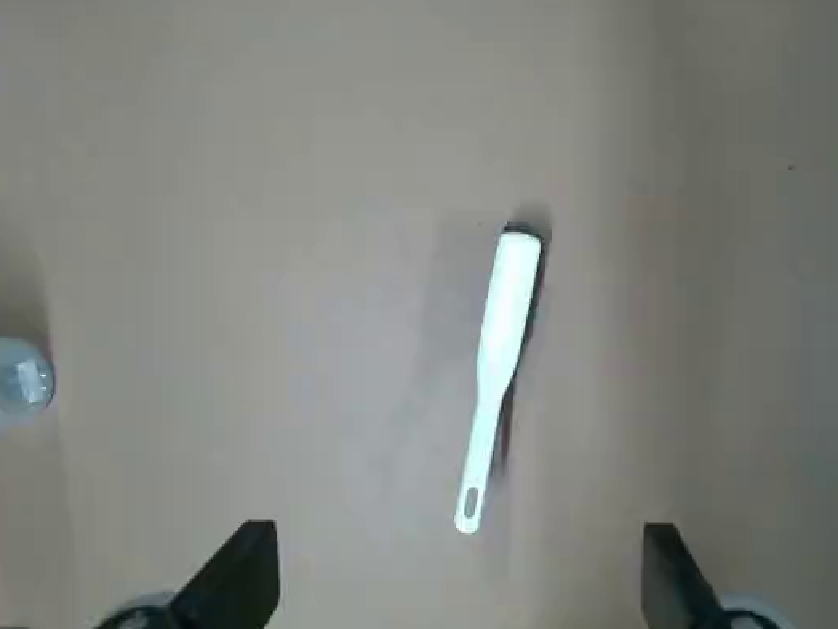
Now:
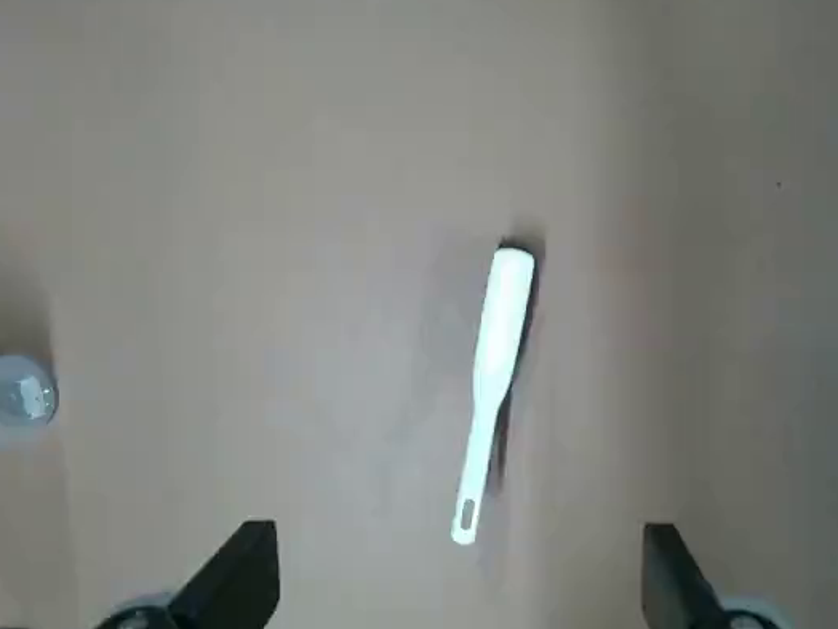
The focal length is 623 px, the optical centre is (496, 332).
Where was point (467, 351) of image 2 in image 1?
[471, 338]
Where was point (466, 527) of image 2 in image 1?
[469, 515]
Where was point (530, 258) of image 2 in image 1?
[536, 242]
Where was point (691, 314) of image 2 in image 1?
[698, 302]
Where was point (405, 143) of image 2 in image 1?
[409, 126]
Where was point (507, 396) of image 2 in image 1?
[512, 383]
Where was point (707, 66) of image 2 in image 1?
[717, 50]
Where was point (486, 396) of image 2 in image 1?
[491, 383]
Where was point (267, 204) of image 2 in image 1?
[269, 187]
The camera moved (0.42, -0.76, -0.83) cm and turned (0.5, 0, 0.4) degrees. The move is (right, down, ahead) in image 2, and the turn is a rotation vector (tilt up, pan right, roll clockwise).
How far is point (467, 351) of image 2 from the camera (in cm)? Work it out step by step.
In image 1: (471, 338)
Lens distortion: small
Without the rotation = (471, 338) rotated by (-0.5, 0, -0.4) degrees = (471, 344)
Shift in y = 344 - 351 = -7 px, too small to triangulate
Depth by eye ~ 63.2 cm
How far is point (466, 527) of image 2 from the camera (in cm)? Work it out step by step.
In image 1: (469, 515)
Lens distortion: small
Without the rotation = (469, 515) rotated by (-0.5, 0, -0.4) degrees = (470, 521)
Shift in y = 521 - 527 = -6 px, too small to triangulate
Depth by eye ~ 56.0 cm
